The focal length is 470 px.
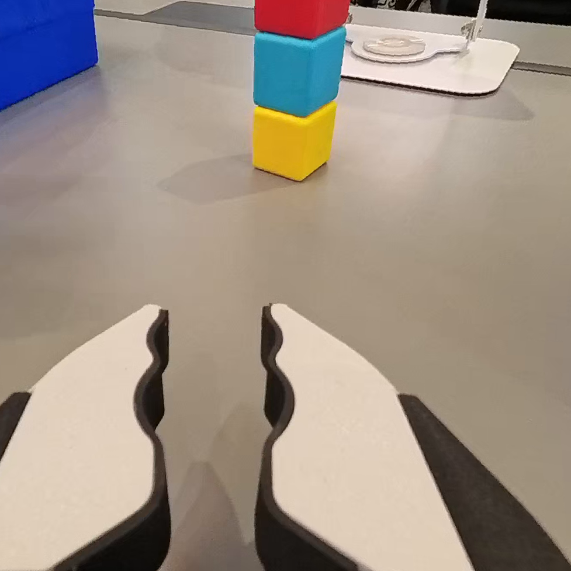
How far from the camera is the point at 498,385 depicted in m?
0.212

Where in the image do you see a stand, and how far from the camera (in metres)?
(446, 58), 0.541 metres

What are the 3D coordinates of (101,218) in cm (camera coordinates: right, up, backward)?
(-12.1, 4.1, -29.4)

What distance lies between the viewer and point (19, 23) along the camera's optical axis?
413 millimetres

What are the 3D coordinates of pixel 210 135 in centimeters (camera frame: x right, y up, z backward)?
(-6.6, 11.7, -39.4)

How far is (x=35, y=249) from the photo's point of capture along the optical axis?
0.868 ft

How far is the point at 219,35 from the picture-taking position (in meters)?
0.619

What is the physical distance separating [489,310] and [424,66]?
353 mm

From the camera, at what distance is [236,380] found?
202 mm

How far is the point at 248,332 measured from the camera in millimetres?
225

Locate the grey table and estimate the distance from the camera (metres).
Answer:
(446, 270), 0.273 metres

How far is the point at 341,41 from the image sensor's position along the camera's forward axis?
12.32 inches

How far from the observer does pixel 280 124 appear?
12.64 inches
